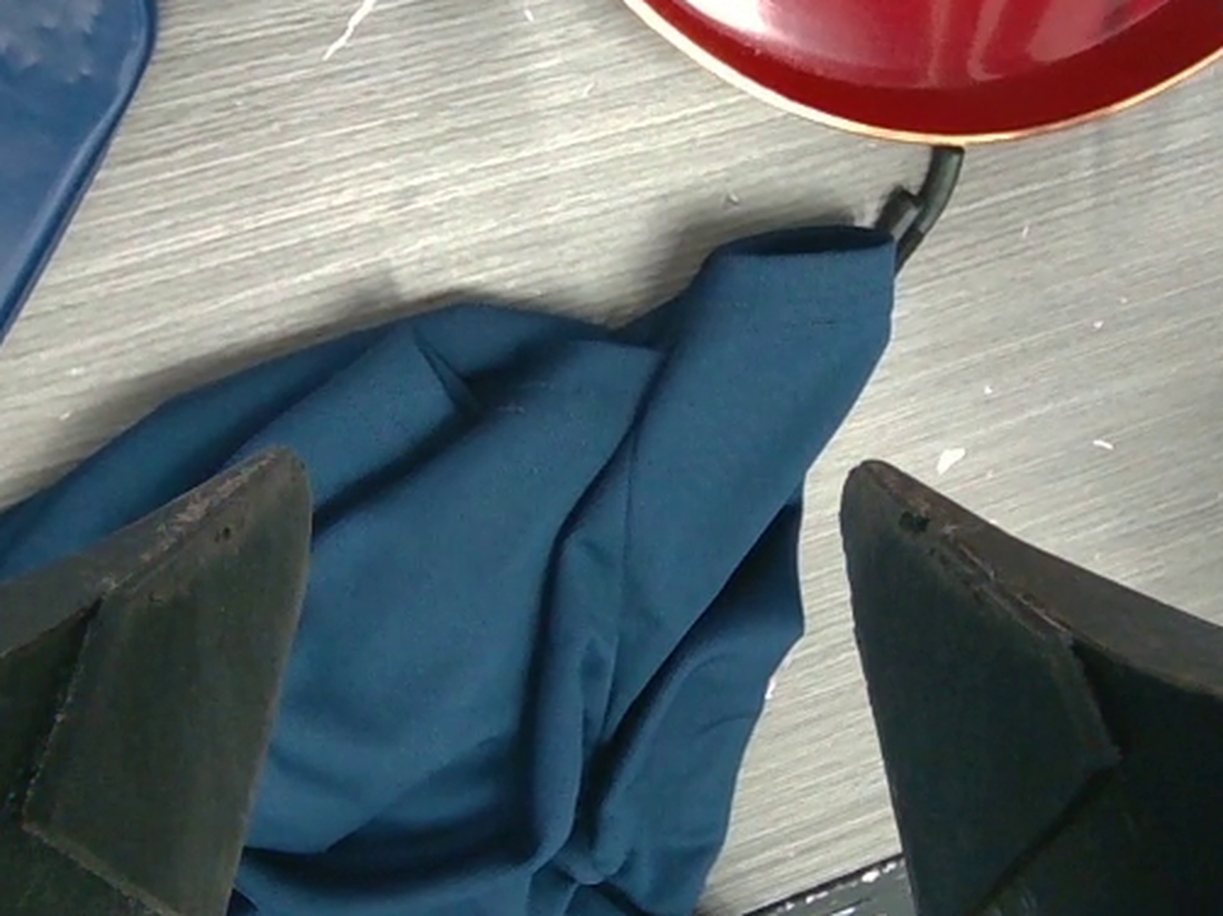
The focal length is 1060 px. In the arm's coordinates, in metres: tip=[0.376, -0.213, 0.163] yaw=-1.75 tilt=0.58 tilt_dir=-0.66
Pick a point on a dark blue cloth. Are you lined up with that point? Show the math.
Dark blue cloth: pixel (556, 461)
Going straight down, the gripper lands at: (419, 227)
Error right in the picture ≈ 0.029 m
Error up in the picture ≈ -0.058 m
Picture right, in the arm's axes = (cos(yaw), sin(yaw)) = (cos(-1.75), sin(-1.75)) = (-0.178, -0.984)
Picture up, in the arm's axes = (-sin(yaw), cos(yaw)) = (0.984, -0.178)
Move = error right × picture right + error up × picture up = 0.029 × (-0.178, -0.984) + (-0.058) × (0.984, -0.178) = (-0.062, -0.018) m
Goal = tip + move = (0.376, -0.213) + (-0.062, -0.018) = (0.314, -0.231) m
Length of the move = √((-0.062)² + (-0.018)²) = 0.065 m
Lined up (within 0.02 m)? 0.065 ≥ 0.02, so no
